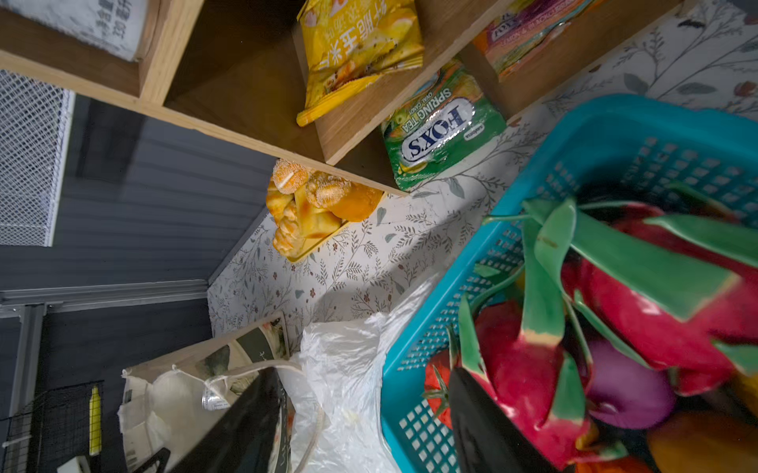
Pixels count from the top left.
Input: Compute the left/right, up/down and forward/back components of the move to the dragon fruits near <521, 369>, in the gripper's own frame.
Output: right by 11.3 cm, then down by 8.1 cm, then forward by 6.5 cm
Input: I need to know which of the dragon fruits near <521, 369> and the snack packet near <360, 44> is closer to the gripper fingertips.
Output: the dragon fruits
